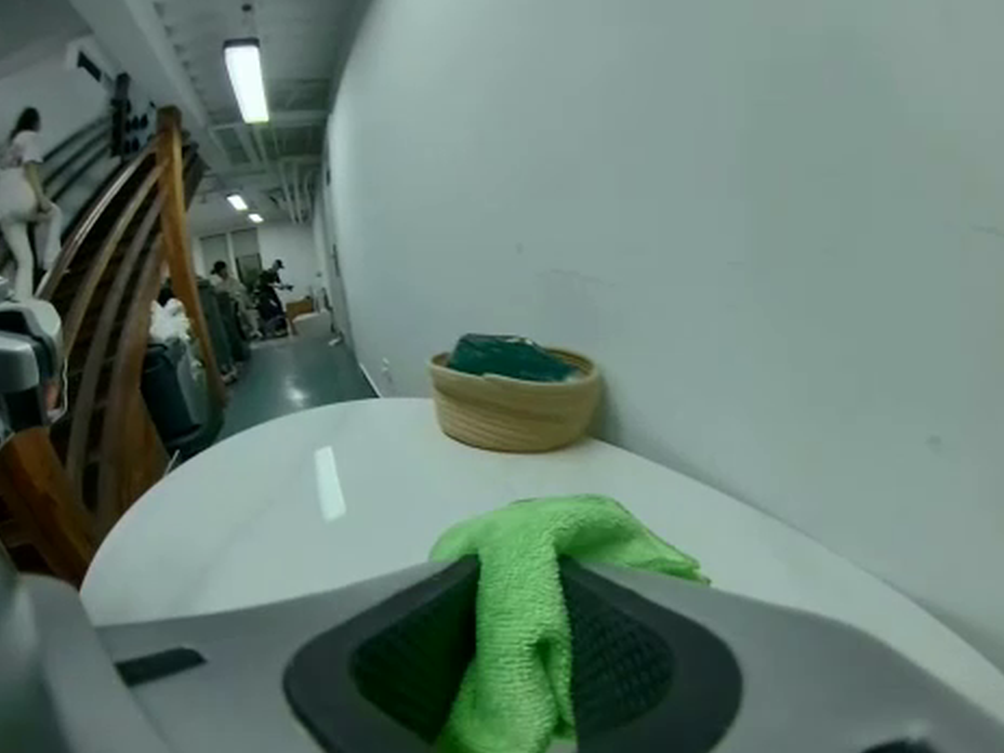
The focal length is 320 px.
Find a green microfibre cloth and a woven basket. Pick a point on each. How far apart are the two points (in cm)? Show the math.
Green microfibre cloth: at (518, 619), depth ≈ 8.2 cm
Woven basket: at (490, 412), depth ≈ 36.6 cm
Offset across the image ≈ 5.6 cm
Depth offset = 36.6 - 8.2 = 28.4 cm
Total distance = √(offset across the image² + depth offset²) = √(5.6² + 28.4²) = 28.9 cm
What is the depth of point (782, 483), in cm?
24.2
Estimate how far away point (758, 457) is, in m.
0.26
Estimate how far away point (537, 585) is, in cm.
8.9
